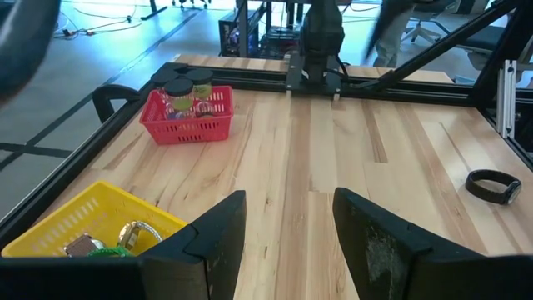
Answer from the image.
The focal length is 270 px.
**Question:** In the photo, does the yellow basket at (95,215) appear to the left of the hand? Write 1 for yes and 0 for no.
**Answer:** 1

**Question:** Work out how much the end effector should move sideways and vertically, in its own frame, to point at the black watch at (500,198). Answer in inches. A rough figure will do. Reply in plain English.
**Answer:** Aligning the claw with the black watch at (500,198) in gripper coordinates takes 12 in to the right and 5 in down.

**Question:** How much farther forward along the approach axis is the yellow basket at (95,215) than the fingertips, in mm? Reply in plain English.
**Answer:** Projected onto the approach axis, the distance from the fingertips to the yellow basket at (95,215) comes to 191 mm.

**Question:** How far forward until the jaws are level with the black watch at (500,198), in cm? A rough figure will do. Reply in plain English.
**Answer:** In the pointing direction, the distance still to close between the jaws and the black watch at (500,198) is 23 cm.

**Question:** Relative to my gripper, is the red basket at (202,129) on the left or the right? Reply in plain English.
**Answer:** To center on the red basket at (202,129), the arm must translate left.

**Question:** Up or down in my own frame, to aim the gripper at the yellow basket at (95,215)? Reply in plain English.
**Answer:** To aim directly at the yellow basket at (95,215), the end effector must shift, in its own frame, down.

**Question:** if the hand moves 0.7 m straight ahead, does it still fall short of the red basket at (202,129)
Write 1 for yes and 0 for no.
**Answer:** 0

